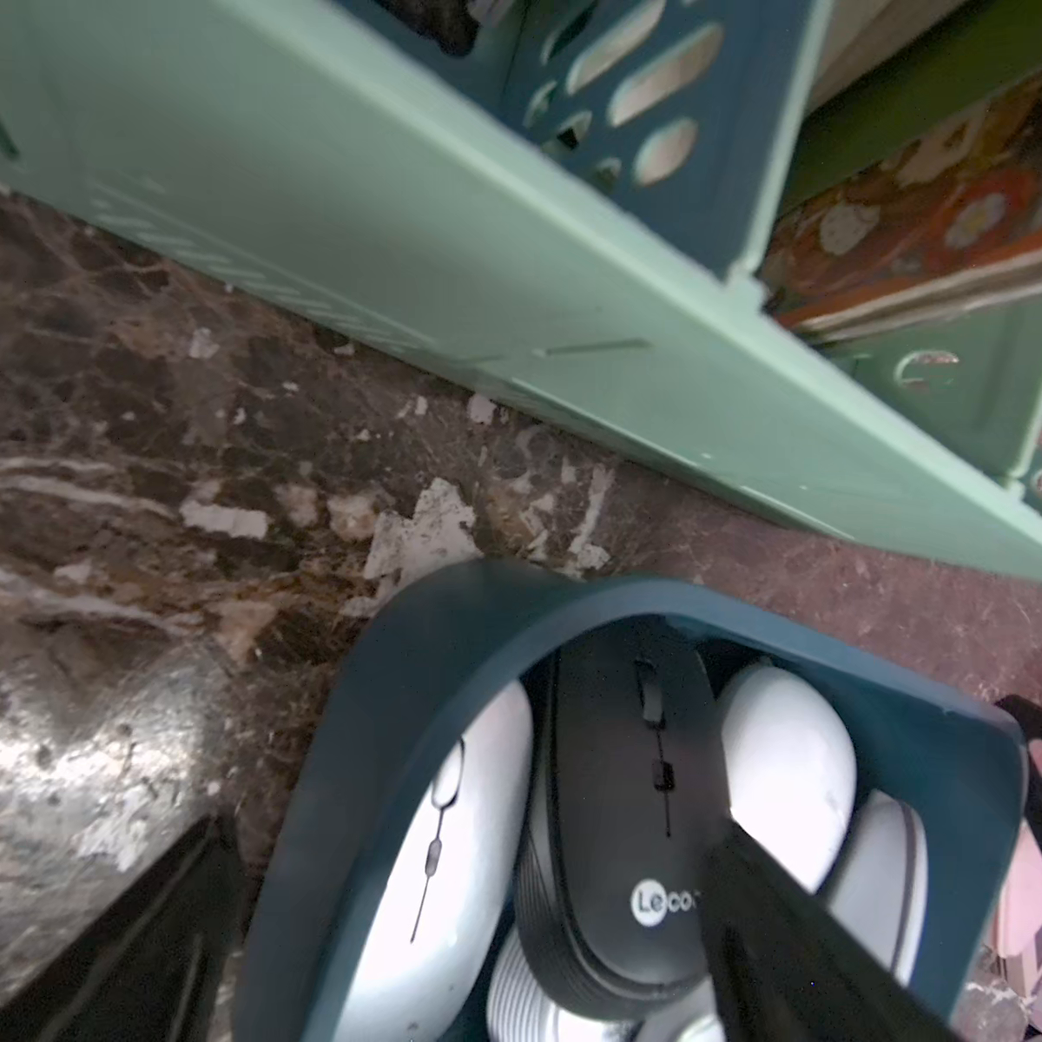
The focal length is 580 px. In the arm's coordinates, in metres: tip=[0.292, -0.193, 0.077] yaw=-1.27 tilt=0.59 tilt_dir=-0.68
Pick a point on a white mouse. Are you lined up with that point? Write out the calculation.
White mouse: at (452, 870)
Spot straight below the gripper: (345, 695)
Gap right in the picture: about 0.017 m
Gap up in the picture: about -0.034 m
Picture right, in the arm's axes = (cos(yaw), sin(yaw)) = (cos(-1.27), sin(-1.27)) = (0.296, -0.955)
Picture up, in the arm's axes = (-sin(yaw), cos(yaw)) = (0.955, 0.296)
Move = gap right * picture right + gap up * picture up = 0.017 * (0.296, -0.955) + (-0.034) * (0.955, 0.296) = (-0.027, -0.026) m
New position = tip + move = (0.292, -0.193) + (-0.027, -0.026) = (0.265, -0.219) m
Length of the move = sqrt((-0.027)^2 + (-0.026)^2) = 0.037 m
Lined up (within 0.02 m)? 0.037 >= 0.02, so no
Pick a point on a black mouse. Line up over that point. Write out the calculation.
Black mouse: at (626, 819)
Spot straight below the gripper: (345, 695)
Gap right in the picture: about 0.058 m
Gap up in the picture: about -0.027 m
Picture right, in the arm's axes = (cos(yaw), sin(yaw)) = (cos(-1.27), sin(-1.27)) = (0.296, -0.955)
Picture up, in the arm's axes = (-sin(yaw), cos(yaw)) = (0.955, 0.296)
Move = gap right * picture right + gap up * picture up = 0.058 * (0.296, -0.955) + (-0.027) * (0.955, 0.296) = (-0.009, -0.063) m
New position = tip + move = (0.292, -0.193) + (-0.009, -0.063) = (0.283, -0.256) m
Length of the move = sqrt((-0.009)^2 + (-0.063)^2) = 0.064 m
Already lined up (within 0.02 m)? 0.064 >= 0.02, so no
